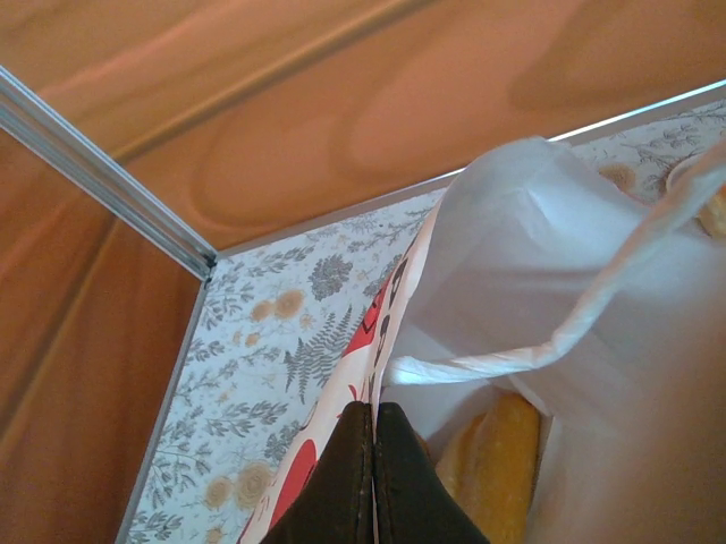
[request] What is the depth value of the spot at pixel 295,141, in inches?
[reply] About 20.8 in.
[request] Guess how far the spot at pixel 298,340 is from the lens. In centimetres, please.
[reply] About 47.7 cm.
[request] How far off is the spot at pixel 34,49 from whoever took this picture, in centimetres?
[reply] About 45.3 cm.
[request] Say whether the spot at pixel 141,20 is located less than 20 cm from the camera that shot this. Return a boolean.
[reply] False
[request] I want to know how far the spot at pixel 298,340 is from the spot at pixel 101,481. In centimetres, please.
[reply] About 27.9 cm.
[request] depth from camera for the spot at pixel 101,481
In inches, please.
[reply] About 19.4 in.
